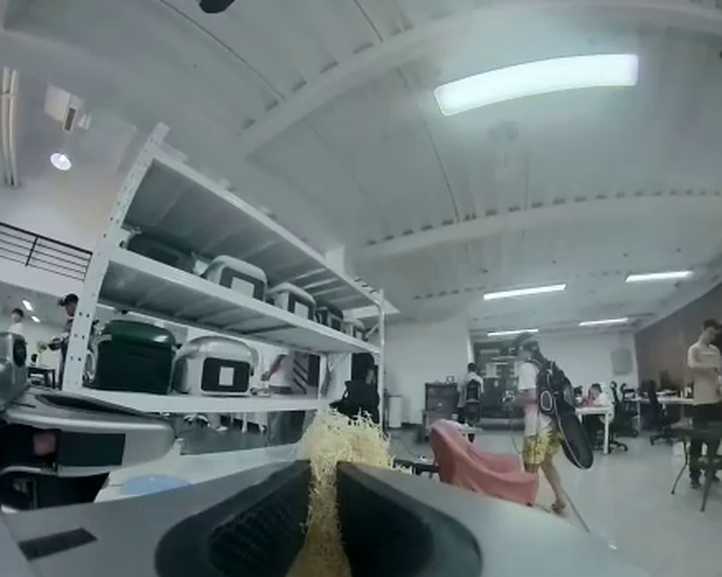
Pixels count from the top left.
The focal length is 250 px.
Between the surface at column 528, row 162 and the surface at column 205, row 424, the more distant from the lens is the surface at column 205, row 424.
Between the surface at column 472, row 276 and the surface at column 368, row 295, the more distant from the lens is the surface at column 472, row 276.
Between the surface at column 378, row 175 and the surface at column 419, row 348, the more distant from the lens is the surface at column 419, row 348.
